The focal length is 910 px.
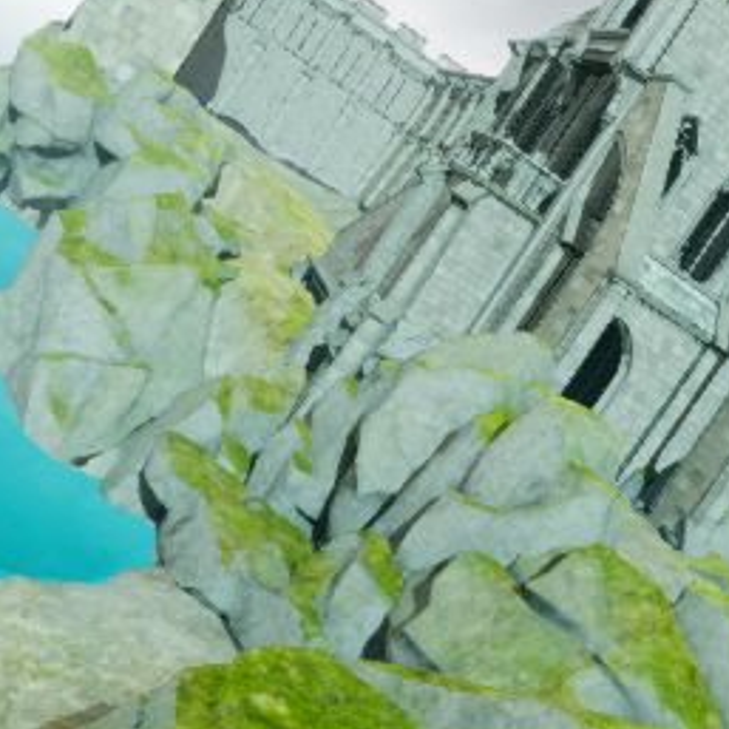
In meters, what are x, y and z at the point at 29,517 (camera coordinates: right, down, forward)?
(-9.08, 3.93, 26.14)

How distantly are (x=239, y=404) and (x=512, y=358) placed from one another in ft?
28.2

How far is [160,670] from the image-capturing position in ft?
64.0

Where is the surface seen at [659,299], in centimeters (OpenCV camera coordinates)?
(984, -232, 2970)

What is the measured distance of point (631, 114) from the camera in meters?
27.0

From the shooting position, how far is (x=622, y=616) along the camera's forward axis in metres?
16.8

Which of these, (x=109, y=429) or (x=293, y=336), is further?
(x=293, y=336)

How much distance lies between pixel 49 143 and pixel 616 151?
2777cm

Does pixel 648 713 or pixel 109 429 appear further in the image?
pixel 109 429

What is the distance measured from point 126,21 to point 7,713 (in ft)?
120

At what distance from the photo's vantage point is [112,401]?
2790cm

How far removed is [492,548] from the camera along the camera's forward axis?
63.5 ft

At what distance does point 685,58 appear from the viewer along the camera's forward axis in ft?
89.2

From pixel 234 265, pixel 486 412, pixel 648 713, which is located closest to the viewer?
pixel 648 713

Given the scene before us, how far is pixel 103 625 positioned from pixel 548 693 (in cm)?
937

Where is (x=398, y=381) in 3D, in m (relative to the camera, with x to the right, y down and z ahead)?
(0.95, 0.27, 24.10)

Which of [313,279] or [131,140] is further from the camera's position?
[131,140]

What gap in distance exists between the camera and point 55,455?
89.0ft

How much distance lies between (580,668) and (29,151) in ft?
120

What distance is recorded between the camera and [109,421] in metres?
27.9

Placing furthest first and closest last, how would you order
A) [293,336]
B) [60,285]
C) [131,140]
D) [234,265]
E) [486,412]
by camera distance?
1. [131,140]
2. [234,265]
3. [293,336]
4. [60,285]
5. [486,412]

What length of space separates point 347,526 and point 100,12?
32140mm

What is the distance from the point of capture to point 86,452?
27642mm
